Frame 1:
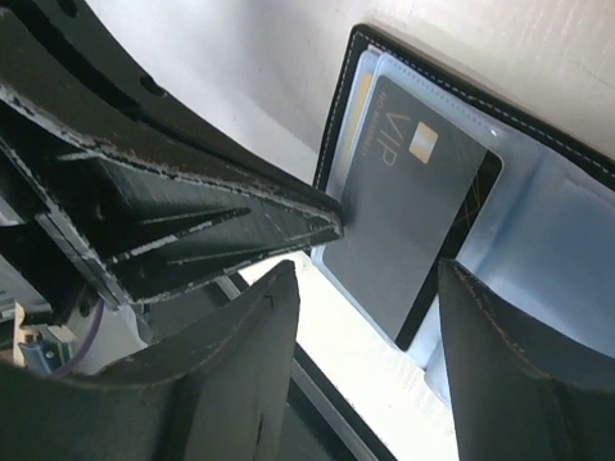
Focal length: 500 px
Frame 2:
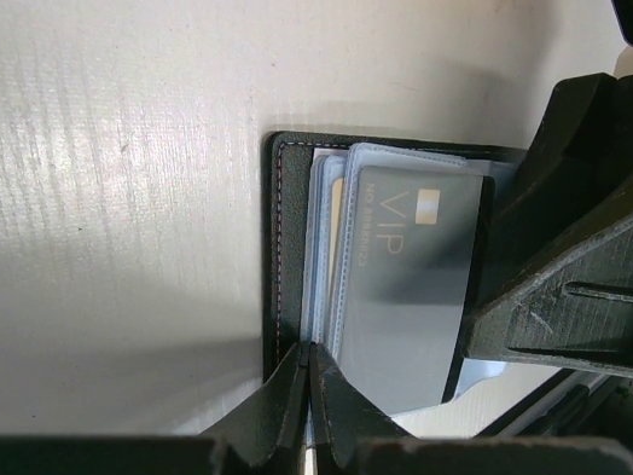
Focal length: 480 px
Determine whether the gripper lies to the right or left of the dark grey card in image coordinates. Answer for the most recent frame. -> left
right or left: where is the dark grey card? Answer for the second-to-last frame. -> right
